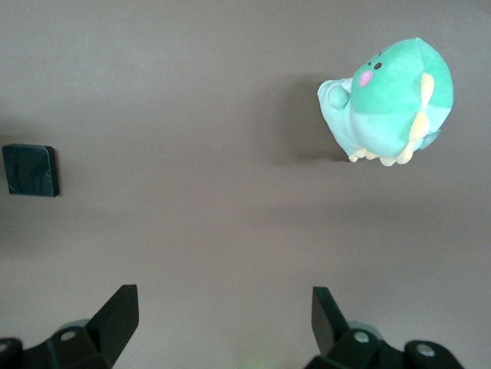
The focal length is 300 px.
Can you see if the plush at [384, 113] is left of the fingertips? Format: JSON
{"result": false}
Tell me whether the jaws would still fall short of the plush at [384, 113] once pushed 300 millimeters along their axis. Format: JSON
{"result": false}
